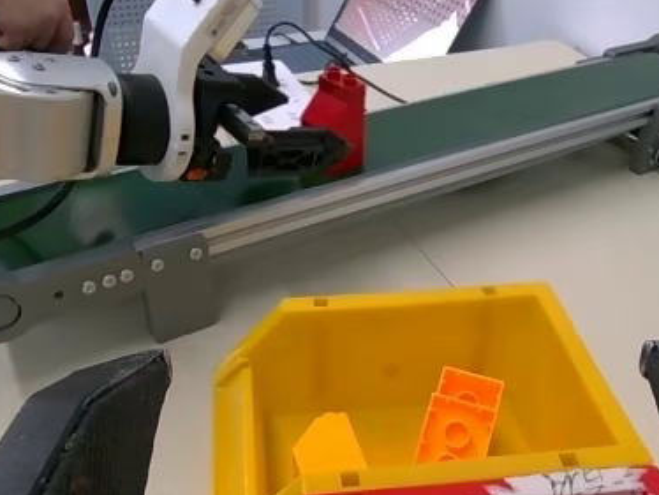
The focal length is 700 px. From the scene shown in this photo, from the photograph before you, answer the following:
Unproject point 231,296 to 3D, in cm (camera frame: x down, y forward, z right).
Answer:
(3.4, 46.3, -6.5)

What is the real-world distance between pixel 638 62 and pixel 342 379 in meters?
0.506

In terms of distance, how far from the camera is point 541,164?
0.652 metres

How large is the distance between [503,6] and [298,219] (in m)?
0.775

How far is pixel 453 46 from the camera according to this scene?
3.790 feet

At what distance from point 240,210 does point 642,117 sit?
390mm

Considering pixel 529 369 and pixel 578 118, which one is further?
pixel 578 118

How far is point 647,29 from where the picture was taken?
82.5 cm

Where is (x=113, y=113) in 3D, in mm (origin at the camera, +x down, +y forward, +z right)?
(-66, 352, -107)

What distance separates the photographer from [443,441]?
0.320 m

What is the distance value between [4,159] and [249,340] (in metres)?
0.144

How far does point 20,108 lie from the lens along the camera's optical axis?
31.9 centimetres

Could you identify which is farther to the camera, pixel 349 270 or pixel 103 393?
pixel 349 270

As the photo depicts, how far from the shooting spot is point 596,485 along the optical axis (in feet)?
0.809

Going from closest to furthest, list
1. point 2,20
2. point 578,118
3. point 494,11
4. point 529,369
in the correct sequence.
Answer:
point 529,369, point 578,118, point 2,20, point 494,11

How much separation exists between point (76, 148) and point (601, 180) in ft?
1.547

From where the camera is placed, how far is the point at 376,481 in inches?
9.65

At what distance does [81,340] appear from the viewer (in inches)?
16.76

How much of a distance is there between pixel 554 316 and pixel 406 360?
80 millimetres

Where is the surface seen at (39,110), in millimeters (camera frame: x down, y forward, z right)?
(-63, 325, -133)

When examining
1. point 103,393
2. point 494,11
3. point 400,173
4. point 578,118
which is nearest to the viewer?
point 103,393

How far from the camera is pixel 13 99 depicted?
31.5 cm

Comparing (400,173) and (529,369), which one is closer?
(529,369)
